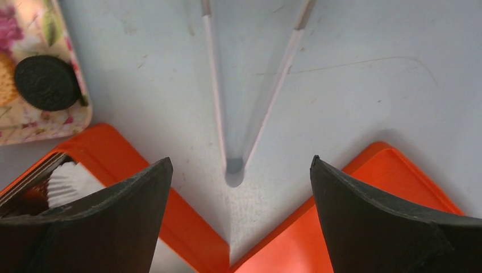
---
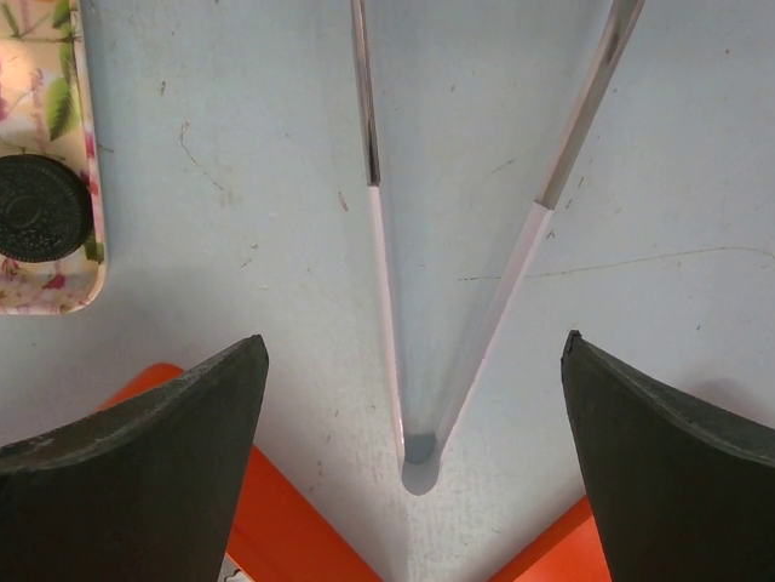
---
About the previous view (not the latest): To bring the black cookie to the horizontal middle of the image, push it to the right.
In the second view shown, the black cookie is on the left.
